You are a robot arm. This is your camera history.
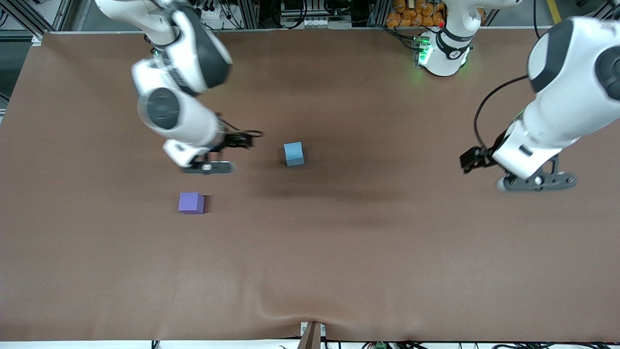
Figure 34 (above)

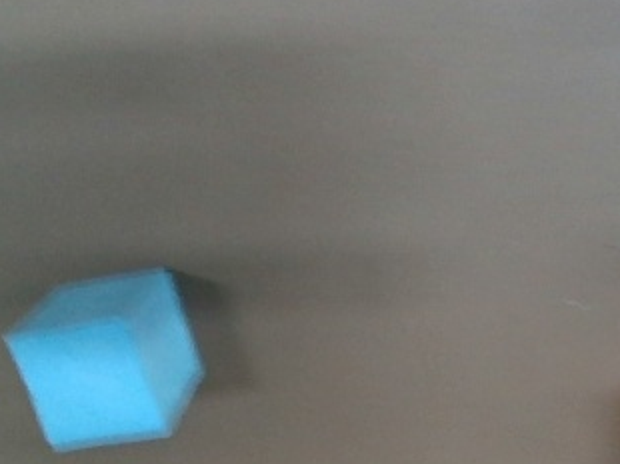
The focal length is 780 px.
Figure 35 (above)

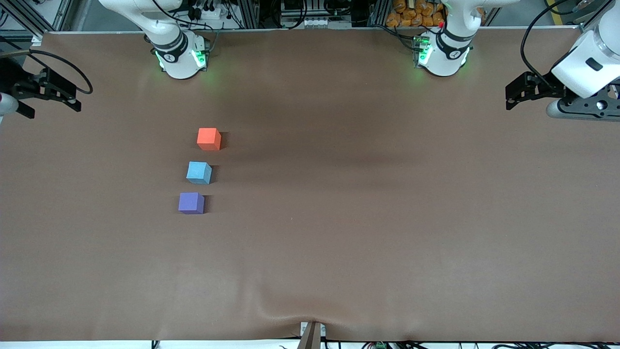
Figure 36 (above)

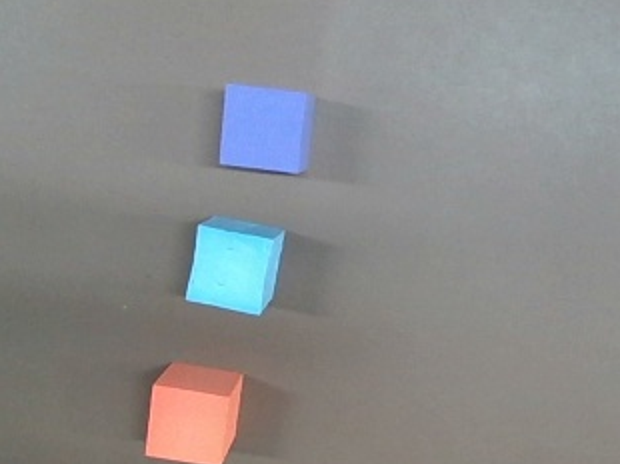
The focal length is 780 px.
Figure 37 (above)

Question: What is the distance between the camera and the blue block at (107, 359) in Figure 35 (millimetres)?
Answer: 344 mm.

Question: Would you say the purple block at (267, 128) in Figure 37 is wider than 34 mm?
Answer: Yes.

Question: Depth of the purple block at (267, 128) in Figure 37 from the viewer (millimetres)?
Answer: 574 mm.

